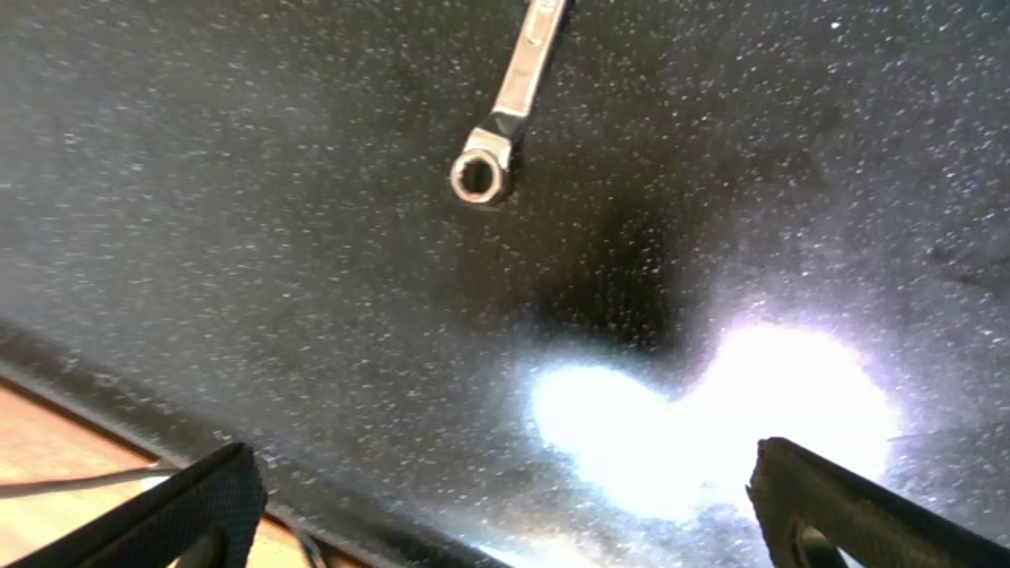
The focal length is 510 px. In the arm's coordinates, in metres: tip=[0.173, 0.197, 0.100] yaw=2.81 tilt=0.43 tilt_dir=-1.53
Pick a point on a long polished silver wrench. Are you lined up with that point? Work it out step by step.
Long polished silver wrench: pixel (478, 175)
Where the gripper would land: (551, 370)
Gap right in the image ≈ -0.026 m
Gap up in the image ≈ 0.068 m
Image right, in the arm's axes = (cos(yaw), sin(yaw)) = (cos(2.81), sin(2.81)) = (-0.946, 0.326)
Image up, in the arm's axes = (-sin(yaw), cos(yaw)) = (-0.326, -0.946)
Move = gap right * image right + gap up * image up = -0.026 * (-0.946, 0.326) + 0.068 * (-0.326, -0.946) = (0.002, -0.073) m
Target = tip + move = (0.173, 0.197) + (0.002, -0.073) = (0.175, 0.124) m
Length of the move = sqrt(0.002^2 + (-0.073)^2) = 0.073 m
Lined up (within 0.02 m)? 0.073 >= 0.02, so no
